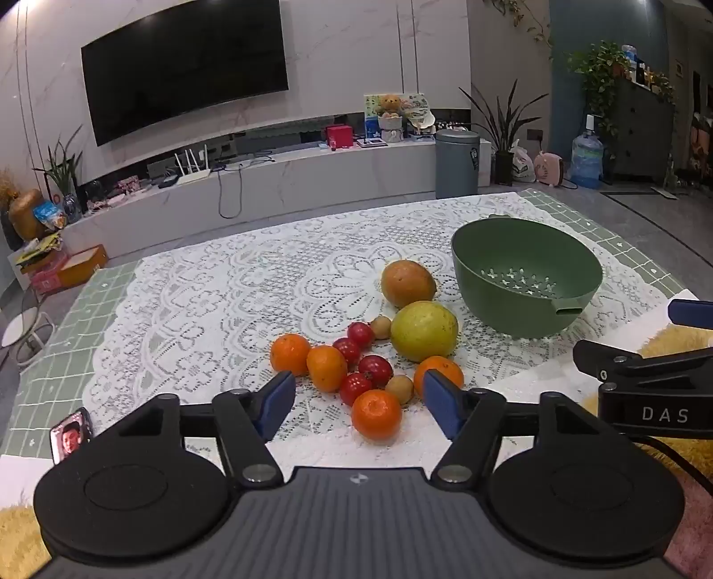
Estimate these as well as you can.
Prompt: So how far away from us is the reddish-orange mango seen at x=407, y=284 in this picture?
A) 389 millimeters B) 784 millimeters
Response: A)

Prompt: Please tell me the depth of the yellow-green fruit seen at x=425, y=330 as seen from the camera.
A) 315 millimeters B) 223 millimeters
Response: A)

Prompt: camera distance: the spot at x=415, y=410 less than the spot at x=504, y=132?
A) No B) Yes
Response: B)

